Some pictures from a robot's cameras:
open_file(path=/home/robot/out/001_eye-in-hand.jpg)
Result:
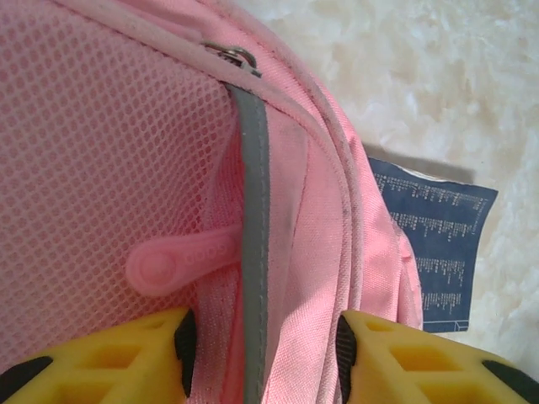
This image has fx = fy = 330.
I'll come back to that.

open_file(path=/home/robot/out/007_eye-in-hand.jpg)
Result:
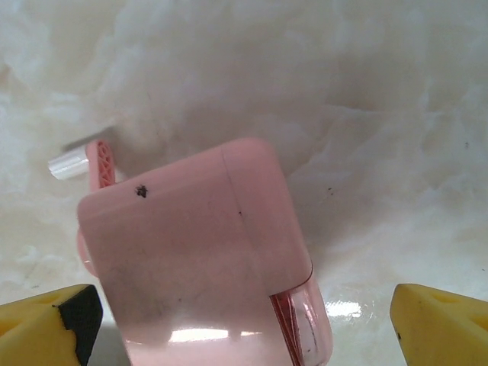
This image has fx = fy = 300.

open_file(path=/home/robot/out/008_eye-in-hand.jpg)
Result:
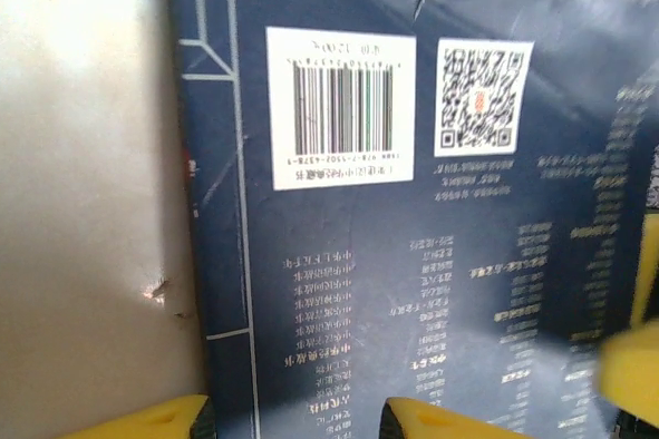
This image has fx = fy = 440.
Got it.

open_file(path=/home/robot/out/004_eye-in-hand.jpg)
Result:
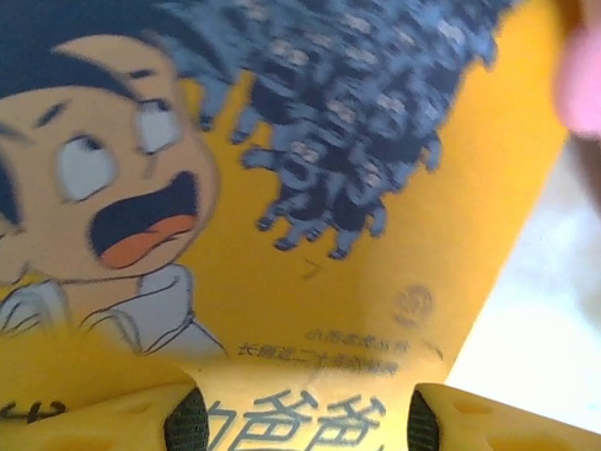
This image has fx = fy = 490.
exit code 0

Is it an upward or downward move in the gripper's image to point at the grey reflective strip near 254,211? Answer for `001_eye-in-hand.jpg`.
up
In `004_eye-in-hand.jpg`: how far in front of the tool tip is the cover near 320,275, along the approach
about 1.2 centimeters
